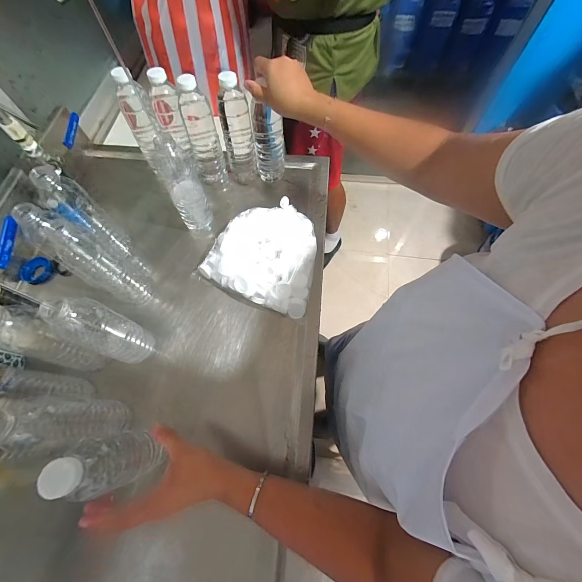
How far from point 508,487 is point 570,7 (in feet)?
5.373

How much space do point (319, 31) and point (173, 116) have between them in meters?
0.431

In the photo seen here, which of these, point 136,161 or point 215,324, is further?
point 136,161

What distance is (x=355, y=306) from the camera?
1.431 m

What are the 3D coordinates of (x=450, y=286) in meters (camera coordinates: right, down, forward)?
(0.149, -0.004, 0.262)

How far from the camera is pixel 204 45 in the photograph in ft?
2.164

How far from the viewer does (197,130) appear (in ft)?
1.853

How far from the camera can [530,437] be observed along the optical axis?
0.162 meters

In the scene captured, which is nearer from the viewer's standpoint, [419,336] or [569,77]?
[419,336]

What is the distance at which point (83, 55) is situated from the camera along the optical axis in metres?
0.693

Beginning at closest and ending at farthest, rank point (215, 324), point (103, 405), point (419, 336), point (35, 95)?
1. point (419, 336)
2. point (103, 405)
3. point (215, 324)
4. point (35, 95)

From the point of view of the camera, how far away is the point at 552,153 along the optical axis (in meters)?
0.222

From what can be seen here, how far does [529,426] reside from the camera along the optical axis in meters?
0.163

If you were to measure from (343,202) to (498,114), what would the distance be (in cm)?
95.2

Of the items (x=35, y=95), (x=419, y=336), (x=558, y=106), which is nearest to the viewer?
(x=419, y=336)

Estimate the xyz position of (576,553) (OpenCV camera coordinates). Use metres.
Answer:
(0.134, 0.123, 0.132)

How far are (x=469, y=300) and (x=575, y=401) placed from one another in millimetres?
98

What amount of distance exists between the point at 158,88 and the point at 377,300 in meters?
1.222

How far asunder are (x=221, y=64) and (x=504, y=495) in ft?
2.956

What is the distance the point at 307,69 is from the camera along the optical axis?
2.398 ft

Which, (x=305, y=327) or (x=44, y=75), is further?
(x=44, y=75)

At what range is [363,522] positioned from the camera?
1.043ft

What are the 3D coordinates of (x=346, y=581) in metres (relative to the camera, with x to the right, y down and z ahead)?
(0.059, 0.309, 0.298)
